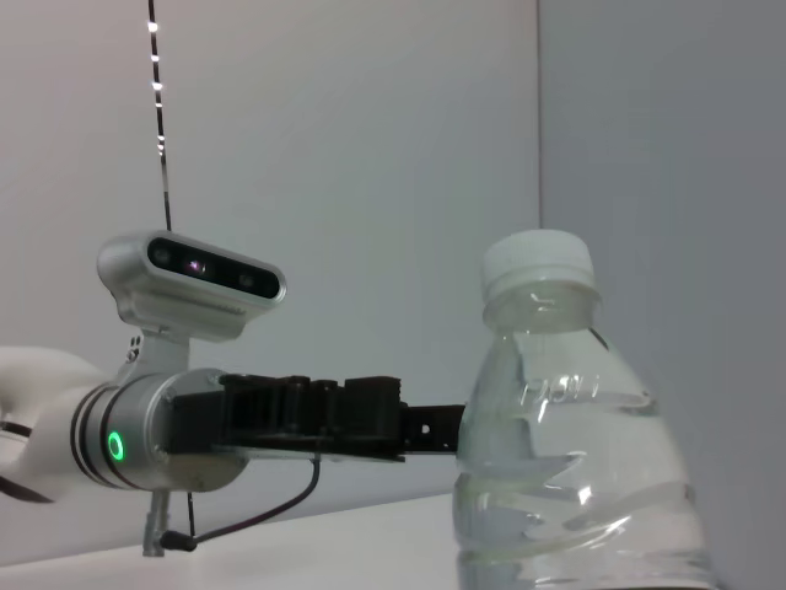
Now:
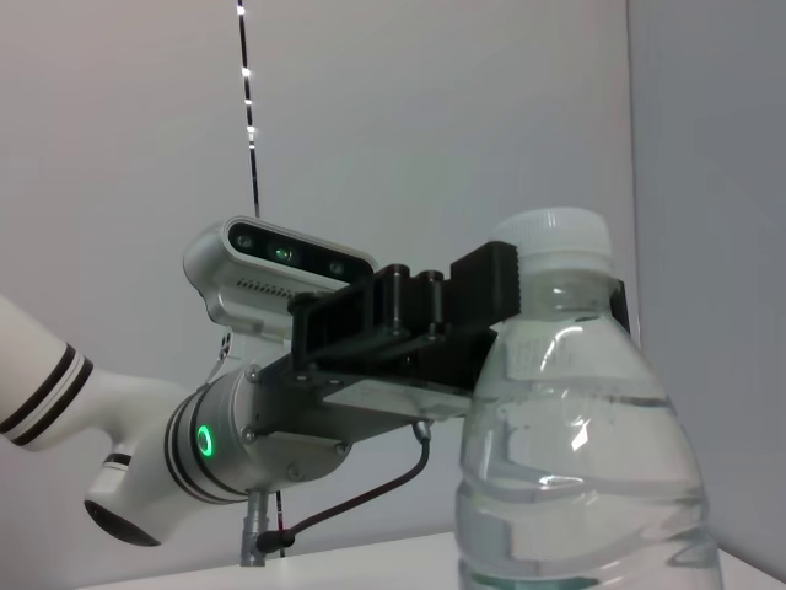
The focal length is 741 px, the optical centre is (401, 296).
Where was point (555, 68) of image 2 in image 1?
[477, 56]
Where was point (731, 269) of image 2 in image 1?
[632, 259]
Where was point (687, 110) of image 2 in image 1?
[597, 104]
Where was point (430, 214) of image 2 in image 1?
[353, 197]
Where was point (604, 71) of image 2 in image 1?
[524, 62]
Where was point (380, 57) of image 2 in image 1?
[304, 39]
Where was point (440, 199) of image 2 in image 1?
[363, 183]
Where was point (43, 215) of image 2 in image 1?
out of view
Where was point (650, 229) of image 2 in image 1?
[562, 216]
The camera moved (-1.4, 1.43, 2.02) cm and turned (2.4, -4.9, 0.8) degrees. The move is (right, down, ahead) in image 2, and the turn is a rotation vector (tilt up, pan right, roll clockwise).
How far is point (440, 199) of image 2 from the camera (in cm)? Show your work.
Same point in image 1: (363, 183)
Lens distortion: small
With the camera's turn undone = (363, 183) rotated by (-2.4, 4.9, -0.8) degrees = (425, 215)
Parallax in y = 215 - 199 = 16 px
Pixels from centre = 215 - 296 = -81 px
Depth = (focal length * move down - pixels from centre * move ahead) / parallax = (741 * 1.43 - (-81) * 2.02) / 16 = (1059.63 - (-163.62)) / 16 = 1223.25 / 16 = 76.5 cm
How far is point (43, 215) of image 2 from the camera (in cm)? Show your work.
Same point in image 1: out of view, so can't triangulate
Estimated depth: about 67.1 cm
